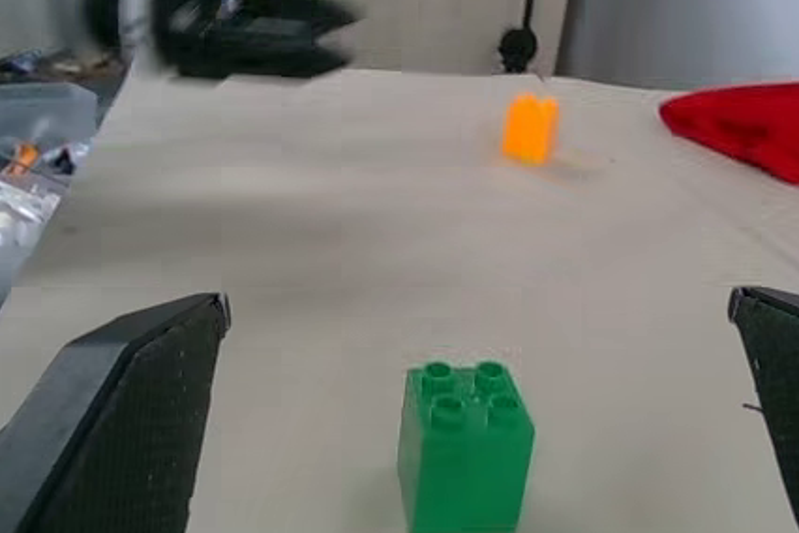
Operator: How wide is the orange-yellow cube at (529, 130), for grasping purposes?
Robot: About 3 centimeters
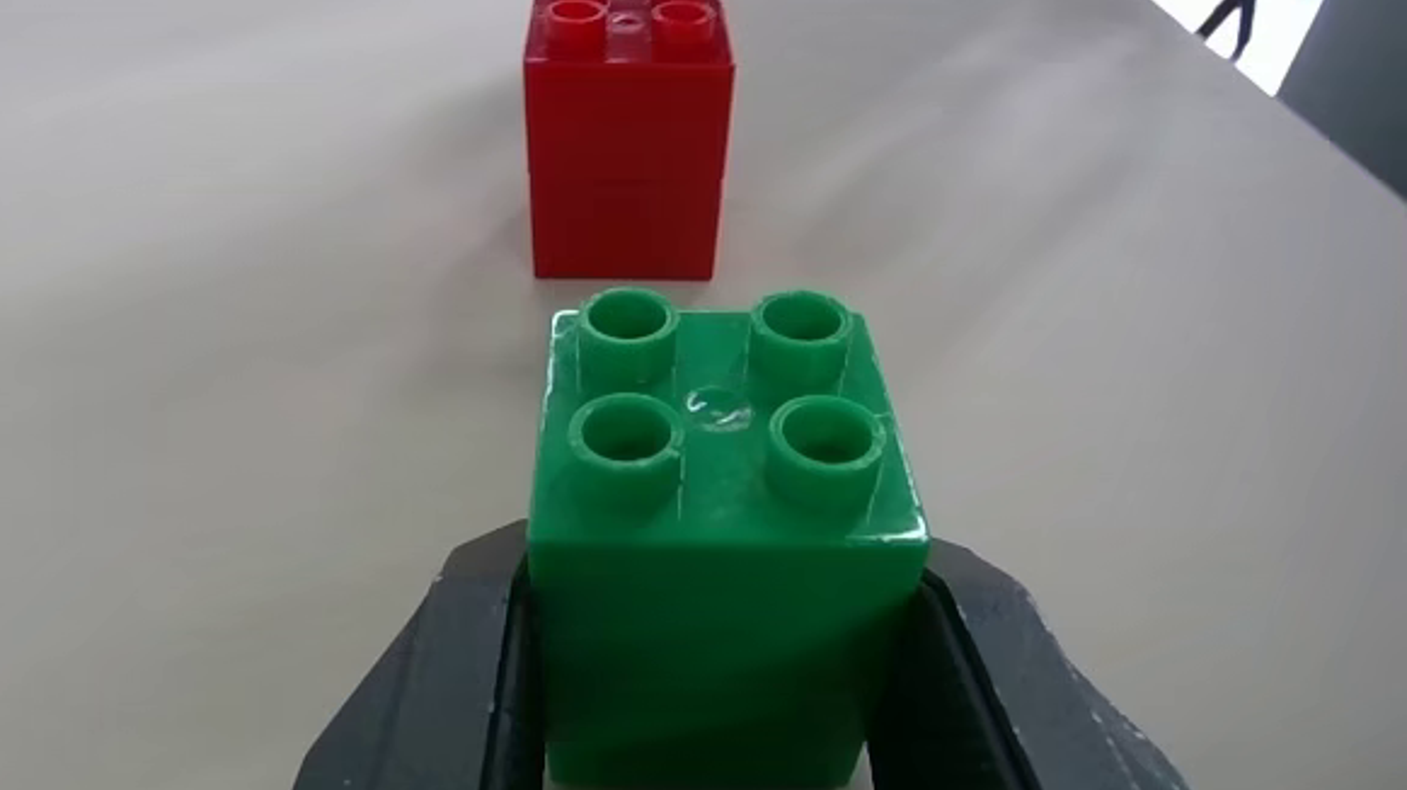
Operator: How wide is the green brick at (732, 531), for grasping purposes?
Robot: About 3 centimeters
